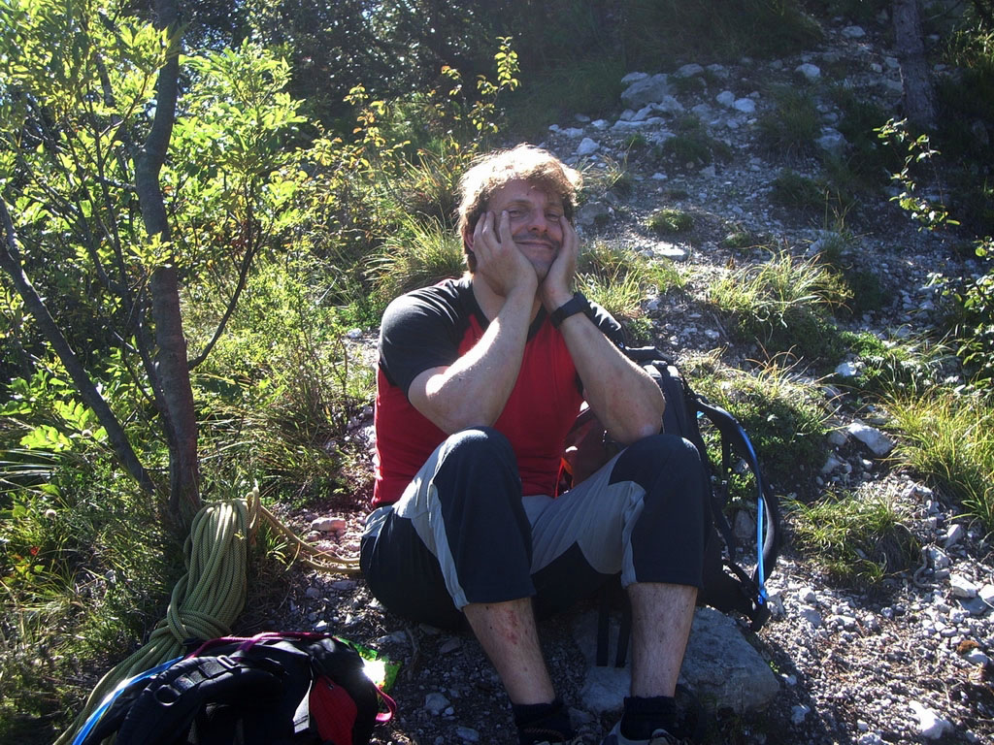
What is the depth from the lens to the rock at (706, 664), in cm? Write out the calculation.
Edge pixels: (582, 687), (780, 687)
Physical size parallel to the image plane ≈ 32.4 cm
Size in the image = 780 − 582 = 198 px
Focal length ≈ 1410 px
Depth = focal length × physical size / size in the image = 1410 × 32.4 / 198 = 230.7 cm
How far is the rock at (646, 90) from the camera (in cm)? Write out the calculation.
Edge pixels: (621, 100), (670, 84)
Physical size parallel to the image plane ≈ 22.8 cm
Size in the image = √((670 − 621)² + (100 − 84)²) = 52 px
Depth = focal length × physical size / size in the image = 1410 × 22.8 / 52 = 618.2 cm
